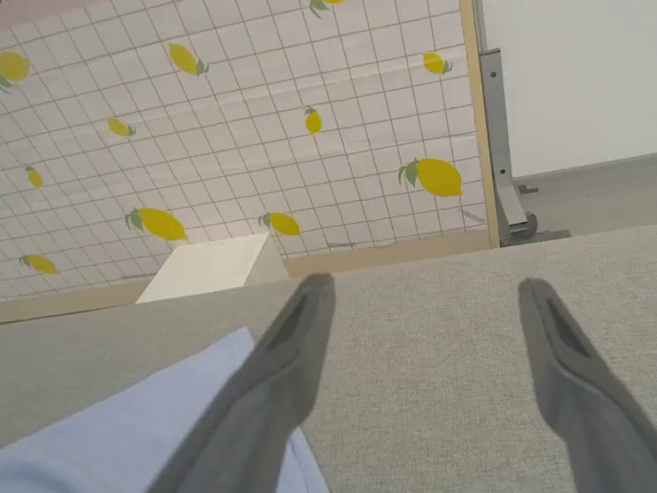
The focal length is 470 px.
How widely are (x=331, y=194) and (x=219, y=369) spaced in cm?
56.0

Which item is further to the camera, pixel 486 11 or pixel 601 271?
pixel 486 11

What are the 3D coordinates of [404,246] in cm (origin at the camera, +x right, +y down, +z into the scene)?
(15.0, 0.1, 92.2)

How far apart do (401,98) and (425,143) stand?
0.286ft

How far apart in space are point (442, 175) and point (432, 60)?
198 mm

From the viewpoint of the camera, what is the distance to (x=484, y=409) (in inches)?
10.56

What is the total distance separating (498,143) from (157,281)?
0.711 meters

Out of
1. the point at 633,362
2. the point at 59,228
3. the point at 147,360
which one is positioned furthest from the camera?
the point at 59,228

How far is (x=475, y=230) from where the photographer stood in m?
0.866

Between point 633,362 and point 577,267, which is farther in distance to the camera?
point 577,267

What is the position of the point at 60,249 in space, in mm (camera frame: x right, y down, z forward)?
(-556, 6, 1089)

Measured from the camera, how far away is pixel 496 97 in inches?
33.52

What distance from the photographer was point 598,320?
294mm

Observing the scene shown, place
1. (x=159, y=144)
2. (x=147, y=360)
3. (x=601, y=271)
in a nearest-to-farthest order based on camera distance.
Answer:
(x=601, y=271) → (x=147, y=360) → (x=159, y=144)

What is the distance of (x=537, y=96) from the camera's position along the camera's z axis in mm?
859

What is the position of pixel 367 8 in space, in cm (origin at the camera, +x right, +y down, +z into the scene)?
(5.8, -35.0, 68.9)

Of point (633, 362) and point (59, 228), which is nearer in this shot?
point (633, 362)

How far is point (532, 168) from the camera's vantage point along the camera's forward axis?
94.4cm

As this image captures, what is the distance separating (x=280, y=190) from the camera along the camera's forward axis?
904 millimetres

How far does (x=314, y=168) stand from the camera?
2.823 ft

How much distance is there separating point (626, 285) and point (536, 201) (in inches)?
27.51

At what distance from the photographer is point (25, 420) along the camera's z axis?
394mm

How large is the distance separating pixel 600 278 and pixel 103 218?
94.6 centimetres
